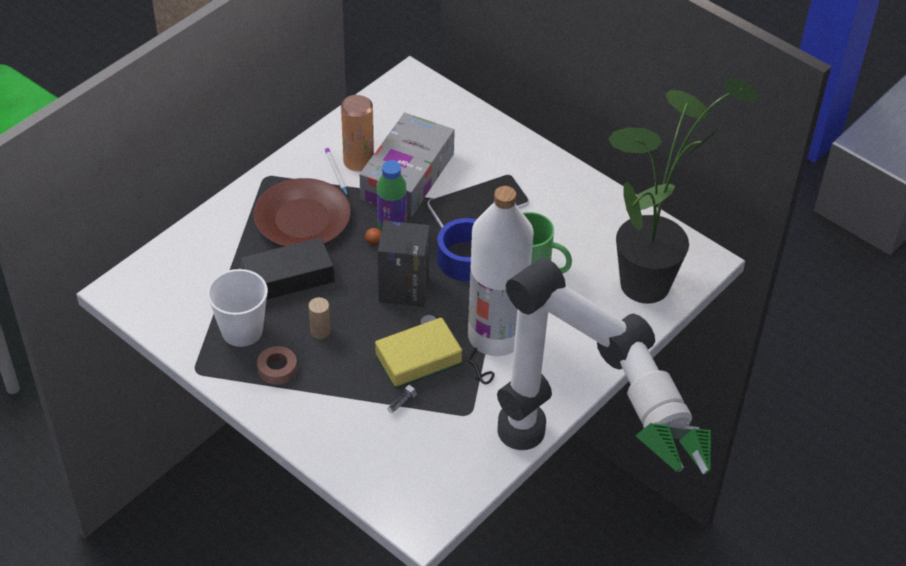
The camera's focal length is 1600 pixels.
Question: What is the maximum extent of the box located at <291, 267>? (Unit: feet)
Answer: Around 0.4 feet

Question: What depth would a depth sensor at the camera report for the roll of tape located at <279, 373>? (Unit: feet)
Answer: Around 7.9 feet

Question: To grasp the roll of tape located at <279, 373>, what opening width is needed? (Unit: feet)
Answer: Around 0.2 feet

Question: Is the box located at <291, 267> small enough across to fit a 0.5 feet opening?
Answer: Yes

